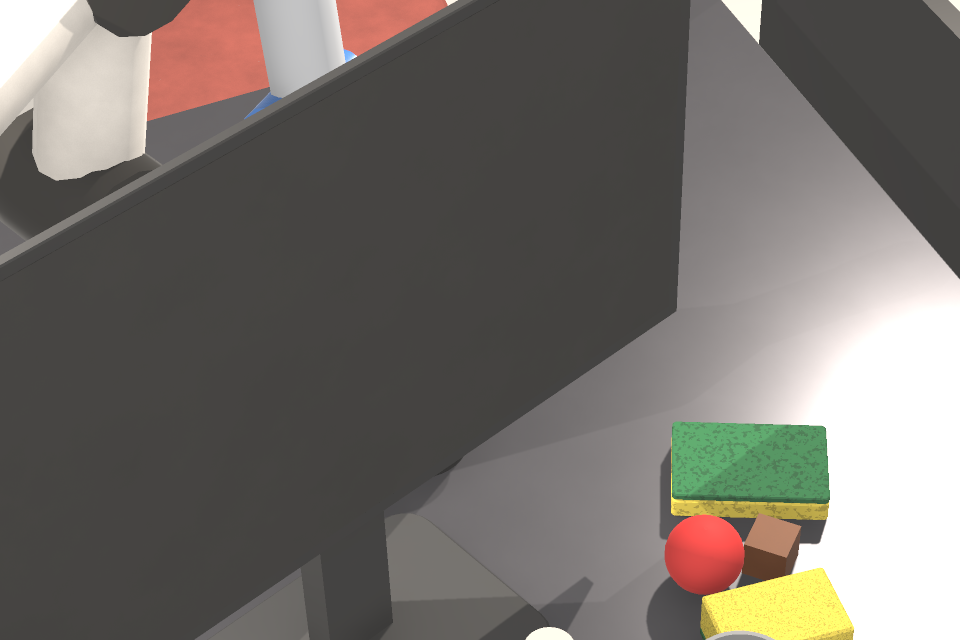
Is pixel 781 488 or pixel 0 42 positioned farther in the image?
pixel 781 488

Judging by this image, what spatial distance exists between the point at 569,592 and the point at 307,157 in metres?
0.495

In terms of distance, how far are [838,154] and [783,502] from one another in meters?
0.424

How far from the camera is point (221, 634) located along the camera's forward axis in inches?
64.59

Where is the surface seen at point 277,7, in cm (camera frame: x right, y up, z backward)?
(-15.5, 24.0, -179.1)

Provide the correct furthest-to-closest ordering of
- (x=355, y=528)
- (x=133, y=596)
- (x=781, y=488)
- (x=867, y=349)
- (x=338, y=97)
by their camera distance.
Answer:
(x=867, y=349)
(x=781, y=488)
(x=355, y=528)
(x=133, y=596)
(x=338, y=97)

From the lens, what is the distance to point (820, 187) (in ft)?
6.501

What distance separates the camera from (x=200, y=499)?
1.398m

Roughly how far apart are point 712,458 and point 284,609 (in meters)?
0.335

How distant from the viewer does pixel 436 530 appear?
67.11 inches

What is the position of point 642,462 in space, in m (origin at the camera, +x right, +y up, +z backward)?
(0.123, -0.108, -1.761)

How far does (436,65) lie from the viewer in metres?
1.339

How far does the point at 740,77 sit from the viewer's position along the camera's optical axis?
209.2cm

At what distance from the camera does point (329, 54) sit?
1832 mm

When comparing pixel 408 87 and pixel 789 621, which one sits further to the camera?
pixel 789 621

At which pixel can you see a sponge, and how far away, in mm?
(749,470), 1719 mm

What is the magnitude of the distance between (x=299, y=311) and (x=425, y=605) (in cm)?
35.9

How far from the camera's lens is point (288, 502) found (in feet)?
4.798
